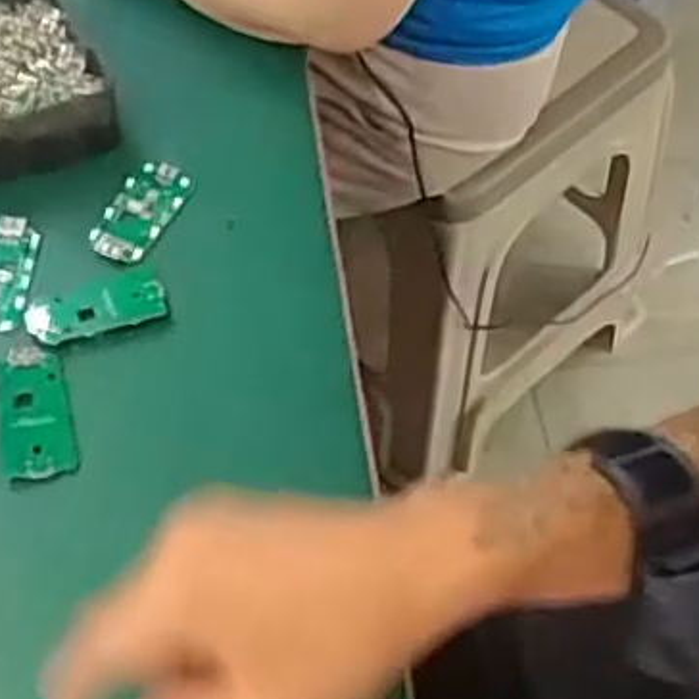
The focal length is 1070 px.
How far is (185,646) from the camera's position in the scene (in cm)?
35.8

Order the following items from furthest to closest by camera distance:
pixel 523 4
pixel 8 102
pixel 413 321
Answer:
pixel 413 321, pixel 523 4, pixel 8 102

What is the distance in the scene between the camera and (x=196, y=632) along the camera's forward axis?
1.177ft

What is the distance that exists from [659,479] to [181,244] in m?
0.27

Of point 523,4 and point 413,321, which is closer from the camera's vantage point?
point 523,4

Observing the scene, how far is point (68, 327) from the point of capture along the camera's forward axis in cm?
50.5

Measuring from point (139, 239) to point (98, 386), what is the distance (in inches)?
3.35

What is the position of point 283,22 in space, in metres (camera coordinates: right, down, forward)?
(-0.037, -0.184, 0.593)

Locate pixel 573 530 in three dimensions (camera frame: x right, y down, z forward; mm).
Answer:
(77, 62, 375)

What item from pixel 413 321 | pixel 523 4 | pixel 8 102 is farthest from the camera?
pixel 413 321

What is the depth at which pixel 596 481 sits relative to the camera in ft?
1.31

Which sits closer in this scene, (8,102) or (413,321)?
(8,102)

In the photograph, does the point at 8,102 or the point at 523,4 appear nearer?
the point at 8,102

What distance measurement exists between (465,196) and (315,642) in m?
0.58

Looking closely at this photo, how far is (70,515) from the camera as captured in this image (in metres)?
0.47

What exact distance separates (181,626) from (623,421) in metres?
1.11

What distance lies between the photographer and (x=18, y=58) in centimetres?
55.9

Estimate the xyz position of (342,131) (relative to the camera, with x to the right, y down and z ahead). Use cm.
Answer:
(-0.5, -16.5, 80.0)

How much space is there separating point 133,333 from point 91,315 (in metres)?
0.02

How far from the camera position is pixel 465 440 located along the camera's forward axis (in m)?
1.22

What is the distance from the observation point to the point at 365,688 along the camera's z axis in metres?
0.36

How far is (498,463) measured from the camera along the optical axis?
1327 mm
